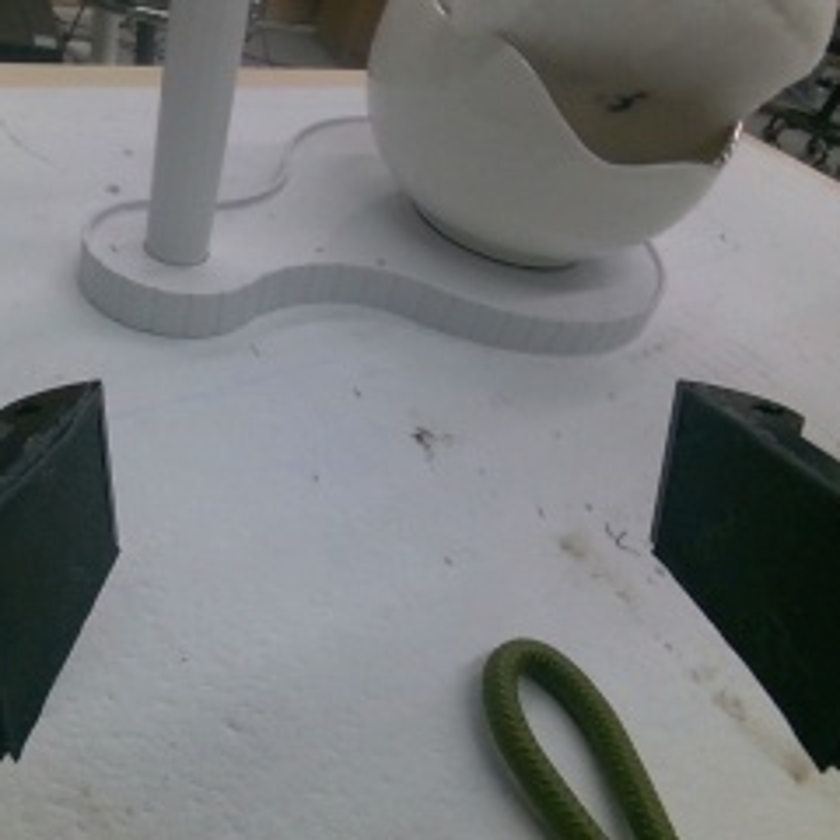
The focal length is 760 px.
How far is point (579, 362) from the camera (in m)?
0.277
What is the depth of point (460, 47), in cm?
23.2
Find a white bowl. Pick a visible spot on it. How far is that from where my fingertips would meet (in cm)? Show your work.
Where the fingertips would meet: at (383, 470), depth ≈ 11.4 cm
White bowl: at (516, 190), depth ≈ 25.0 cm
Forward = object depth − fingertip depth = 25.0 − 11.4 = 13.6 cm
Right of the fingertips ≈ 5.5 cm
Down from the fingertips ≈ -8.3 cm
Total distance = √(forward² + right² + down²) = √(13.6² + 5.5² + (-8.3)²) = 16.9 cm
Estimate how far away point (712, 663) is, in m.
0.188
